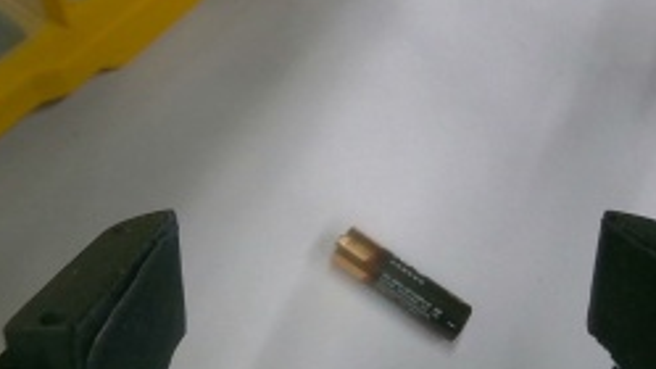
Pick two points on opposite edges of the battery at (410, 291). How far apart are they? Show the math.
Physical size ≈ 4.9 cm
Endpoints: (337, 242), (462, 325)
Apparent size = √((462 - 337)² + (325 - 242)²) = 150 px
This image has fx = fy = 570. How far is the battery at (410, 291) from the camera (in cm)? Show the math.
Depth = focal length · physical size / apparent size = 570 · 4.9 / 150 = 18.6 cm
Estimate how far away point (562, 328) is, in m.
0.208
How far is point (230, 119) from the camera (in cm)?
21.8
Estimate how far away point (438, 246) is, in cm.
21.3
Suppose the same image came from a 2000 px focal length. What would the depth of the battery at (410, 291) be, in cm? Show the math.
Depth = focal length · physical size / apparent size = 2000 · 4.9 / 150 = 65.3 cm
